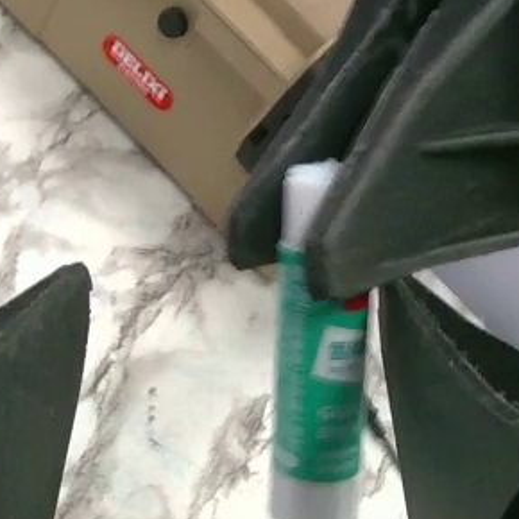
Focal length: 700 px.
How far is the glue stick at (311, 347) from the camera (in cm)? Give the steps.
Actual size ~ 1.7 cm
Edges: (279, 346), (364, 349)
Size in the image = sqrt((364 - 279)**2 + (349 - 346)**2) = 85 px
Depth = focal length * actual size / size in the image = 700 * 1.7 / 85 = 14.0 cm
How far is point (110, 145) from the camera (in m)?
0.610
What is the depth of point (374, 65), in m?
0.155
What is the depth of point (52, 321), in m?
0.121
